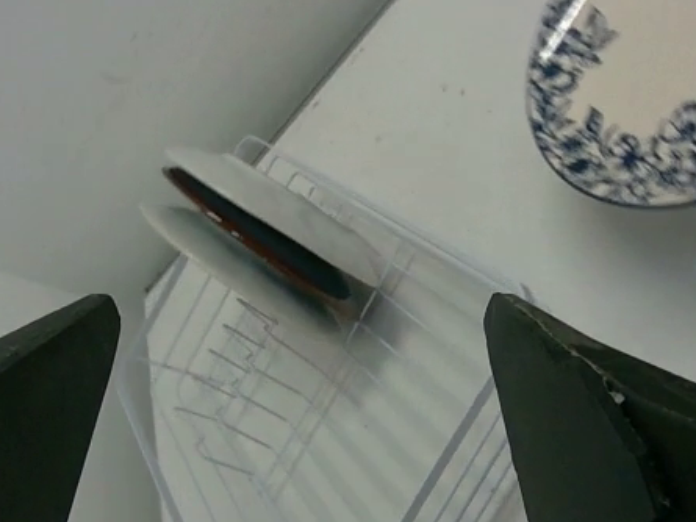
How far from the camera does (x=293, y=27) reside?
774mm

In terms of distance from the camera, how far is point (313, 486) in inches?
21.43

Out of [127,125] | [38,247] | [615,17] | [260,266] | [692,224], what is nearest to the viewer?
[615,17]

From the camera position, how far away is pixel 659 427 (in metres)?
0.075

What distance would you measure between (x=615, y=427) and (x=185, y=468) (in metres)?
0.682

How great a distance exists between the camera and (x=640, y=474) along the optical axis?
0.080 m

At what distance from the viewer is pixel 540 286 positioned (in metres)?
0.451

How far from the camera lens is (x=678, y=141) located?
1.020 feet

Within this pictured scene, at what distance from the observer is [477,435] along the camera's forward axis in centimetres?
44.9

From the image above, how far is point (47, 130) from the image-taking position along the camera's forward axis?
762mm

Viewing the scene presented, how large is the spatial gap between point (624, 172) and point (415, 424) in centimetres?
26.0

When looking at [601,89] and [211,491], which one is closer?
[601,89]

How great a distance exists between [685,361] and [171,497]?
0.549 m

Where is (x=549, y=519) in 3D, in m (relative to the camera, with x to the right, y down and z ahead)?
(0.036, 0.046, 0.112)

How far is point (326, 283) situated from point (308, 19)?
46.6 centimetres

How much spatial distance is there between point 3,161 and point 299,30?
1.389 feet

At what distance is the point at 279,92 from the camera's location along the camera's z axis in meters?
0.832

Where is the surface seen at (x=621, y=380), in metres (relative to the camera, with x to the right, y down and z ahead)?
(0.040, 0.017, 0.091)

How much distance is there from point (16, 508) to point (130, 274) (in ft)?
3.034

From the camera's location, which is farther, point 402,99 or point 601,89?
point 402,99

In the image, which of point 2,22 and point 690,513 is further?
point 2,22

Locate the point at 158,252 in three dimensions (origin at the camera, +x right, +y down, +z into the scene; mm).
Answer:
(-302, -14, 962)

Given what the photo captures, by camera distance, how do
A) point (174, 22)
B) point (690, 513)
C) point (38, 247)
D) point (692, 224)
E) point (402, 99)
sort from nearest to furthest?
point (690, 513) → point (692, 224) → point (402, 99) → point (174, 22) → point (38, 247)
